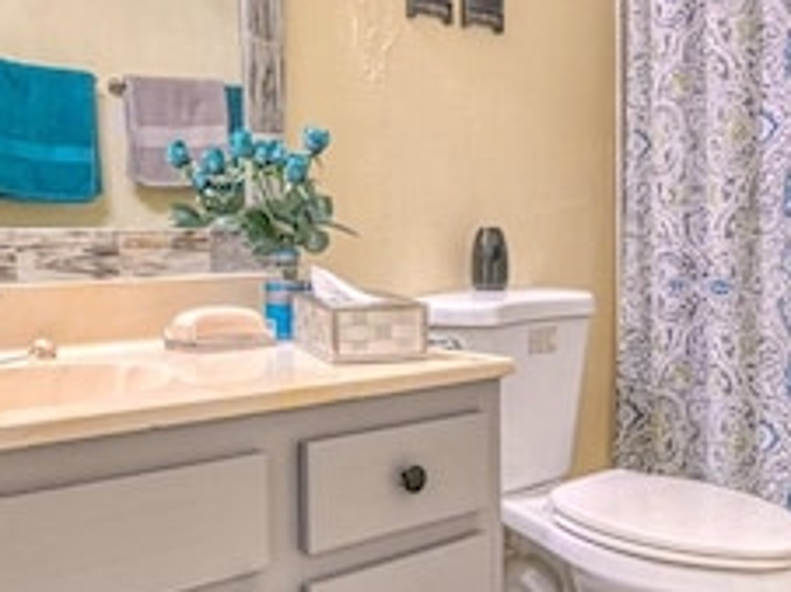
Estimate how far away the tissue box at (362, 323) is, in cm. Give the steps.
Edge pixels: (295, 326), (427, 333)
Real size: about 17.5 cm
Apparent size = sqrt((427 - 295)^2 + (333 - 326)^2) = 132 px
Focal length: about 1020 px
Depth = focal length * real size / apparent size = 1020 * 17.5 / 132 = 135.2 cm
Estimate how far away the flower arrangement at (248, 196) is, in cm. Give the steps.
Edge pixels: (176, 224), (345, 224)
Real size: about 26.5 cm
Apparent size = 345 - 176 = 169 px
Depth = focal length * real size / apparent size = 1020 * 26.5 / 169 = 159.9 cm
